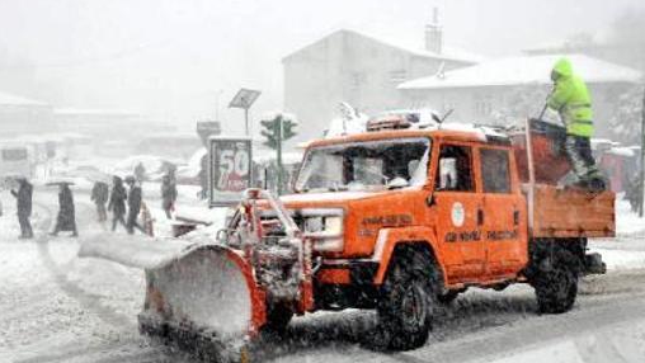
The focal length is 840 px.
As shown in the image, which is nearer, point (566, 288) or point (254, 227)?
point (254, 227)

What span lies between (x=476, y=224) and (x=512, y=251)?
2.93 feet

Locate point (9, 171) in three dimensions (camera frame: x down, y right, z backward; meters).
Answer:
(-0.58, -19.03, -50.90)

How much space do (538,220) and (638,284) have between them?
13.8ft

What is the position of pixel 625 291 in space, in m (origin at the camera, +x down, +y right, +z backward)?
(1.69, 4.66, -12.95)

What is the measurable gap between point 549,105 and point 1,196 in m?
40.5

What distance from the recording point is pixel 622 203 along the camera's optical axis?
4383cm

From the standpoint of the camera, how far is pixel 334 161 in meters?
9.60

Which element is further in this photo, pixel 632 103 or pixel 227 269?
pixel 632 103

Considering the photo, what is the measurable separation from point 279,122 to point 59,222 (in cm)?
933

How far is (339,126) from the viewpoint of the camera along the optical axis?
1580 cm

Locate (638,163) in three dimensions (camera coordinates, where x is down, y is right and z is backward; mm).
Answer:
(-1203, 20823, -55848)

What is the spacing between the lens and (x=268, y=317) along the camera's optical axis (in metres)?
9.41

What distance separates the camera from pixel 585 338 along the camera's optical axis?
9.34 meters

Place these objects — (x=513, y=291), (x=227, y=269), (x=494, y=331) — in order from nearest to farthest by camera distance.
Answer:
(x=227, y=269)
(x=494, y=331)
(x=513, y=291)

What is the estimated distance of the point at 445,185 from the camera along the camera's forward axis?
9.09 meters

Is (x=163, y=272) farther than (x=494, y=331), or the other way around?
(x=494, y=331)

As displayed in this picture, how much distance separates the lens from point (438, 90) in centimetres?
7376

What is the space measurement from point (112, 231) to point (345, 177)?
16.6 m

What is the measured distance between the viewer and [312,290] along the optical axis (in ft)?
27.1

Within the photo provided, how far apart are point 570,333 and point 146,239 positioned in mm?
12701

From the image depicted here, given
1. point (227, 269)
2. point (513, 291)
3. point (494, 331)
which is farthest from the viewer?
point (513, 291)

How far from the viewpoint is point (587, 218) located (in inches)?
446
